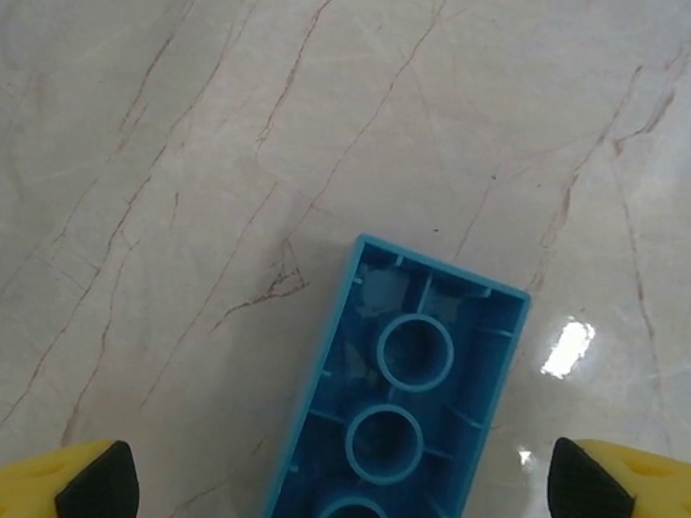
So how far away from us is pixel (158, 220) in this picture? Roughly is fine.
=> 0.11 m from the camera.
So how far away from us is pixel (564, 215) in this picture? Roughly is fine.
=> 0.12 m from the camera.
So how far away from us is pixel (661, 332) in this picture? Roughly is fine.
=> 0.12 m from the camera.
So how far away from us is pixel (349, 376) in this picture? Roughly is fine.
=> 0.10 m from the camera.
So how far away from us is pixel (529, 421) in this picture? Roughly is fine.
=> 0.12 m from the camera.
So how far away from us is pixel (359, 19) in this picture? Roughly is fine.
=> 0.12 m from the camera.
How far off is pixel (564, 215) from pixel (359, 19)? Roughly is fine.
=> Somewhere around 0.06 m.
